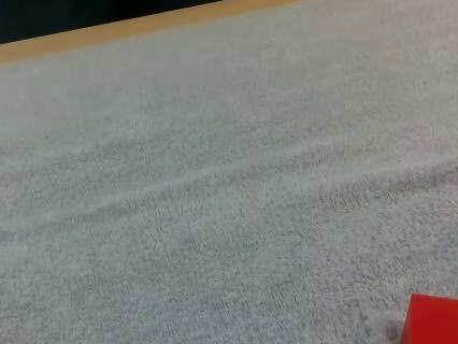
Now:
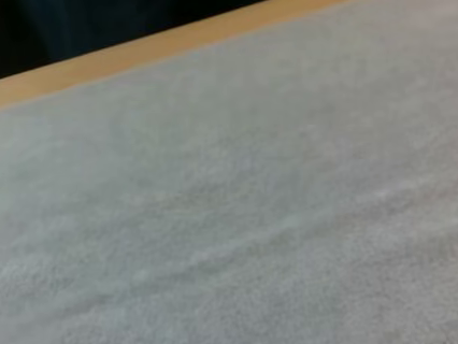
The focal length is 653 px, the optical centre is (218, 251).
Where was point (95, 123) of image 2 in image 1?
[15, 91]
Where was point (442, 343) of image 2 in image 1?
[352, 273]
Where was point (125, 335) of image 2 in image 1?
[23, 268]
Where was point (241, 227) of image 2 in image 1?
[156, 177]
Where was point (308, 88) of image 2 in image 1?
[231, 69]
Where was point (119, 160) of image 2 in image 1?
[37, 122]
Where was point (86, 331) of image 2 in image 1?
out of view
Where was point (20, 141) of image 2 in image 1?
out of view
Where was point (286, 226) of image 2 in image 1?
[202, 176]
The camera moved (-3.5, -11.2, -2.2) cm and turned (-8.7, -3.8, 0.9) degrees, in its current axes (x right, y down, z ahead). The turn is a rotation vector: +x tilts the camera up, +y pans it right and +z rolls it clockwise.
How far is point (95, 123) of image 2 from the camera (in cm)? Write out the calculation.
Same point in image 1: (15, 91)
Lens distortion: small
With the camera's turn undone = (15, 91) rotated by (8.7, 3.8, -0.9) degrees = (49, -12)
Shift in y = -12 − 123 = -135 px
Pixels from centre = -12 − 251 = -263 px
Depth = (focal length × move down − pixels from centre × move ahead) ÷ shift = (653 × (-11.2) − (-263) × (-2.2)) ÷ (-135) = (-7313.6 − 578.6) ÷ (-135) = -7892.2 ÷ (-135) = 58.5 cm
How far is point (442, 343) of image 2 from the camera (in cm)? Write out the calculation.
Same point in image 1: (352, 273)
Lens distortion: small
With the camera's turn undone = (352, 273) rotated by (8.7, 3.8, -0.9) degrees = (399, 170)
Shift in y = 170 − 343 = -173 px
Pixels from centre = 170 − 251 = -81 px
Depth = (focal length × move down − pixels from centre × move ahead) ÷ shift = (653 × (-11.2) − (-81) × (-2.2)) ÷ (-173) = (-7313.6 − 178.2) ÷ (-173) = -7491.8 ÷ (-173) = 43.3 cm
